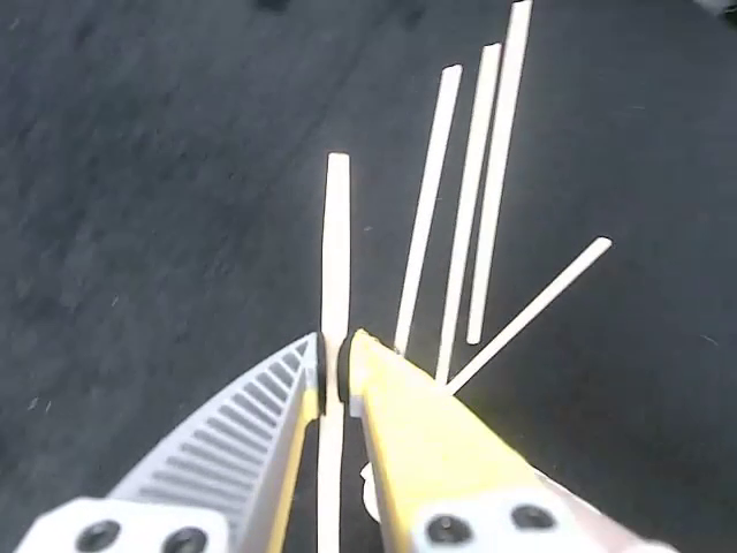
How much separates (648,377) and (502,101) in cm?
19.5

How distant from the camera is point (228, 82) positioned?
0.876 ft

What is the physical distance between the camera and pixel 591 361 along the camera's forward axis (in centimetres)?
31.8

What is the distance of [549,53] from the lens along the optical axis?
0.299 meters

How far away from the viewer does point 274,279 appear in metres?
0.274

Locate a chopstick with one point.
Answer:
(335, 230)

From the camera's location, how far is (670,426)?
33.8 centimetres

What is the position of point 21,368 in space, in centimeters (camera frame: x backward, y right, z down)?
(-25.2, -16.0, 4.7)

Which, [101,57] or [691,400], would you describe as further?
[691,400]

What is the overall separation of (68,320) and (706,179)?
0.372 m

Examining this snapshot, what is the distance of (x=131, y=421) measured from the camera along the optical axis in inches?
10.25

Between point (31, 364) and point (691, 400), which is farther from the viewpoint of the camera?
point (691, 400)

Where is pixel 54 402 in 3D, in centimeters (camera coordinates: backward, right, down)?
(-25.4, -14.6, 6.4)

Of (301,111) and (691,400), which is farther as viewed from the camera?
(691,400)

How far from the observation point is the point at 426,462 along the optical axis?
8.9 cm

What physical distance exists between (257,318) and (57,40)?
0.165m

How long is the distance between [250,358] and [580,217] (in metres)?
0.206

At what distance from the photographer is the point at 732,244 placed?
0.335 m
